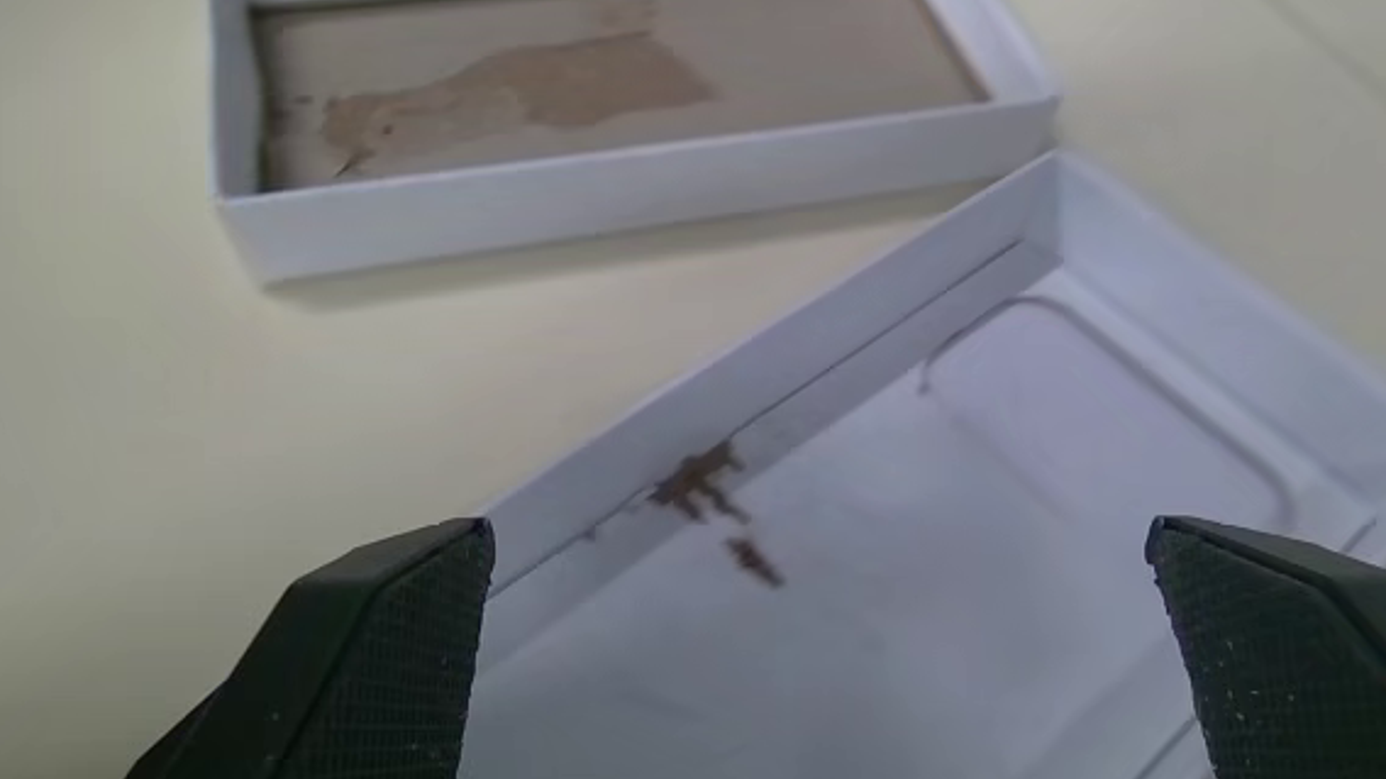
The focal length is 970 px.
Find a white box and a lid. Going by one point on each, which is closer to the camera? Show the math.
White box: at (611, 84), depth ~ 26.4 cm
Lid: at (921, 636), depth ~ 18.9 cm
Comparison: 18.9 < 26.4
Answer: lid
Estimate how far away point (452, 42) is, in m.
0.265
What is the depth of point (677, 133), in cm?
25.8
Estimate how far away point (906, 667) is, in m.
0.185
